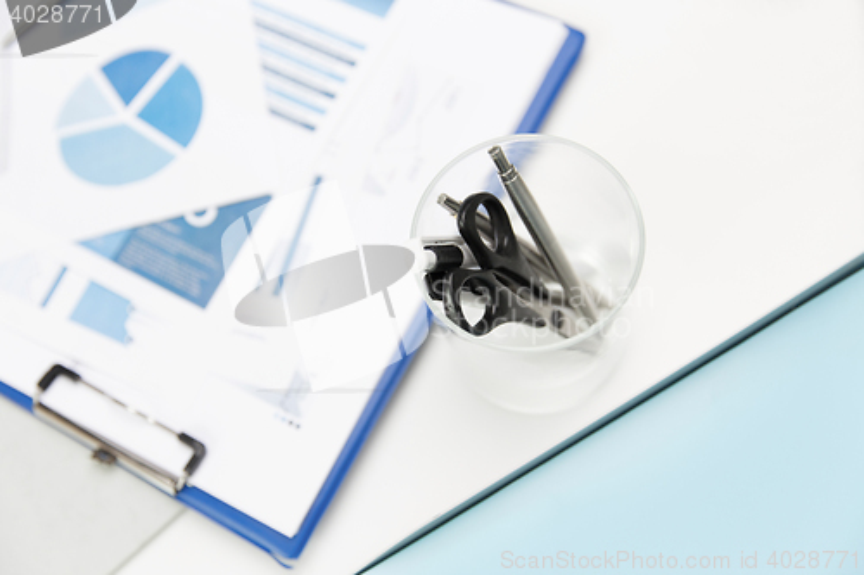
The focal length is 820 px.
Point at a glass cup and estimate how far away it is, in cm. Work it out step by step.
Location: (584, 246)
Edge pixels: (543, 135), (546, 411)
Apparent span = √((546 - 543)² + (411 - 135)²) = 276 px
Physical span ≈ 11.2 cm
Depth = focal length × physical span / apparent span = 820 × 11.2 / 276 = 33.3 cm
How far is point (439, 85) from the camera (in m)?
0.394
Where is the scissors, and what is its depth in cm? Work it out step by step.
Location: (498, 277)
Edge pixels: (460, 208), (564, 335)
Apparent span = √((564 - 460)² + (335 - 208)²) = 164 px
Physical span ≈ 6.1 cm
Depth = focal length × physical span / apparent span = 820 × 6.1 / 164 = 30.5 cm
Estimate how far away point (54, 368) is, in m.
0.365
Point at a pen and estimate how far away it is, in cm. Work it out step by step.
Location: (541, 233)
Edge pixels: (491, 147), (593, 322)
Apparent span = √((593 - 491)² + (322 - 147)²) = 203 px
Physical span ≈ 7.6 cm
Depth = focal length × physical span / apparent span = 820 × 7.6 / 203 = 30.7 cm
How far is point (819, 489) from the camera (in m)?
0.303
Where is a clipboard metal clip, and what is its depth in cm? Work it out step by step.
Location: (111, 446)
Edge pixels: (37, 389), (189, 477)
Apparent span = √((189 - 37)² + (477 - 389)²) = 176 px
Physical span ≈ 7.6 cm
Depth = focal length × physical span / apparent span = 820 × 7.6 / 176 = 35.4 cm
